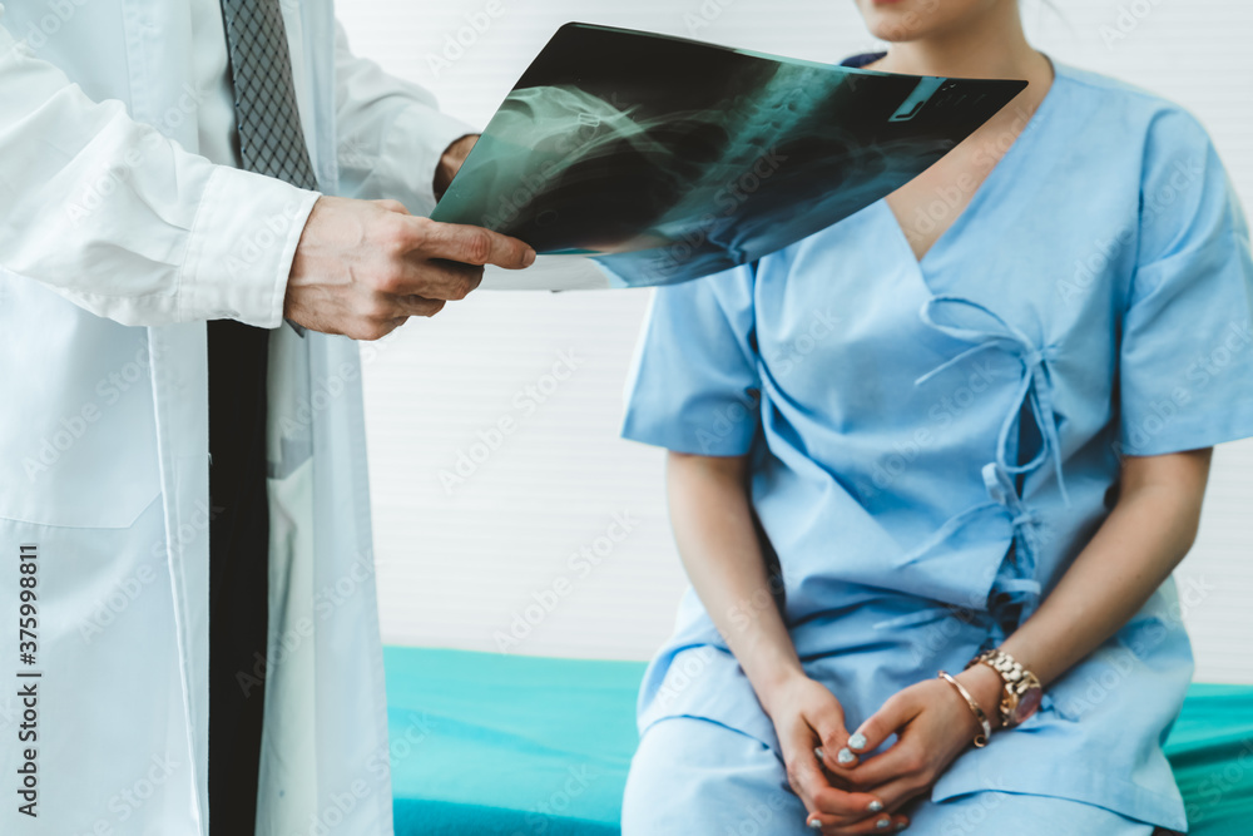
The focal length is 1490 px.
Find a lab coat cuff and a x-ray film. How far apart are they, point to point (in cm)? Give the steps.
Lab coat cuff: at (242, 248), depth ≈ 101.6 cm
X-ray film: at (692, 154), depth ≈ 101.7 cm
Offset in the image plane ≈ 31.3 cm
Depth offset = 101.7 - 101.6 = 0.1 cm
Total distance = √(offset in the image plane² + depth offset²) = √(31.3² + 0.1²) = 31.3 cm
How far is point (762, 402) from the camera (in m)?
1.38
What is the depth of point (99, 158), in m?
1.00
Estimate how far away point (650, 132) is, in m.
0.99
